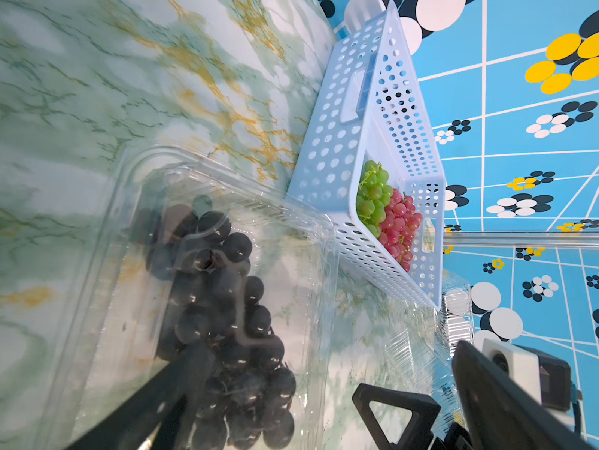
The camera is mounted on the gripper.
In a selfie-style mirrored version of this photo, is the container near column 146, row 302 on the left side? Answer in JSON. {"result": "no"}
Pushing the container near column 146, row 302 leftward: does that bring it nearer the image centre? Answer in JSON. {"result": "no"}
